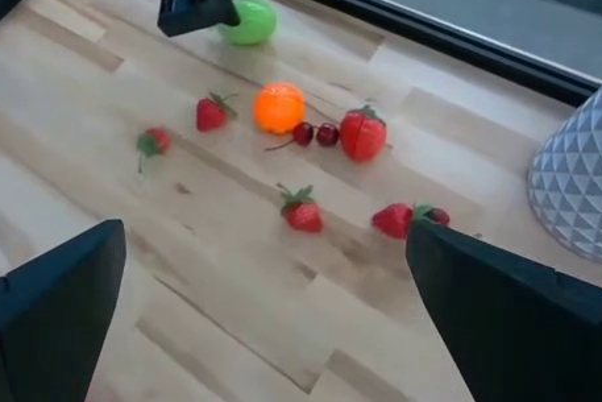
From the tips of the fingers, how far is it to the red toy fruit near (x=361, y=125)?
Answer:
Straight-line range from the fingertips to the red toy fruit near (x=361, y=125): 30.7 cm.
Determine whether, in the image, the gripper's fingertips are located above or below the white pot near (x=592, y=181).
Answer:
In the image, the gripper's fingertips are below the white pot near (x=592, y=181).
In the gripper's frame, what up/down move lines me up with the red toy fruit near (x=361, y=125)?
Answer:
The up/down move of the end effector in its own frame that lines it up with the red toy fruit near (x=361, y=125) is 5.0 cm down.
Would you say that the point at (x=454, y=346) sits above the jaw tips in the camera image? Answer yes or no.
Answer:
No.
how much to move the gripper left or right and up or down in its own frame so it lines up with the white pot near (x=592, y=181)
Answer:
To center the white pot near (x=592, y=181) on the tool axis, the gripper moves 23.9 cm right and 6.1 cm down.
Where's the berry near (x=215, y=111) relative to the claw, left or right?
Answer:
The berry near (x=215, y=111) is positioned to the gripper's left.
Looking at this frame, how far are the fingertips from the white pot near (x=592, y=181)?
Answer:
Distance from the fingertips to the white pot near (x=592, y=181): 30.6 cm.
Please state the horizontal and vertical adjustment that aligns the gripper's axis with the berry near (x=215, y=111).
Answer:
To line the gripper up with the berry near (x=215, y=111) in its own frame, it should move 3.4 cm left and 4.9 cm down.
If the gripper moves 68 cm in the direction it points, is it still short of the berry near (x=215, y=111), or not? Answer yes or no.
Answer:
No.
